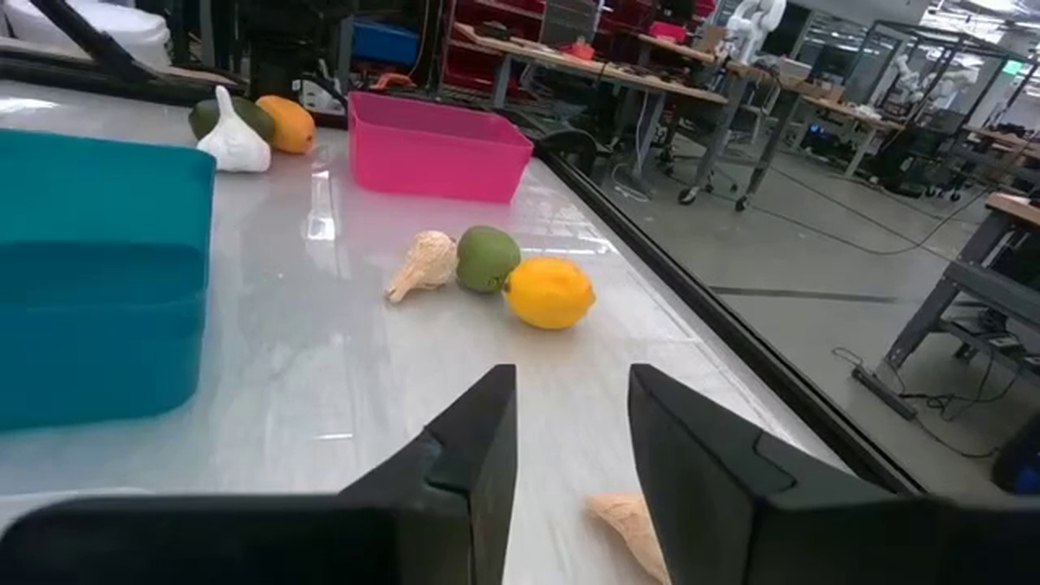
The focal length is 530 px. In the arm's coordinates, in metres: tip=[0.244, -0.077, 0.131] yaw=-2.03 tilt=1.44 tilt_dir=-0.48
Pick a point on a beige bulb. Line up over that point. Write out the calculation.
Beige bulb: at (626, 524)
Spot straight below the gripper: below the image
Offset right in the image ≈ 0.063 m
Offset up in the image ≈ 0.074 m
Image right, in the arm's axes = (cos(yaw), sin(yaw)) = (cos(-2.03), sin(-2.03)) = (-0.443, -0.896)
Image up, in the arm's axes = (-sin(yaw), cos(yaw)) = (0.896, -0.443)
Move = offset right × image right + offset up × image up = 0.063 × (-0.443, -0.896) + 0.074 × (0.896, -0.443) = (0.038, -0.089) m
Goal = tip + move = (0.244, -0.077) + (0.038, -0.089) = (0.282, -0.166) m
Distance to move = √(0.038² + (-0.089)²) = 0.097 m
Lined up to begin with (within 0.02 m)? 0.097 ≥ 0.02, so no
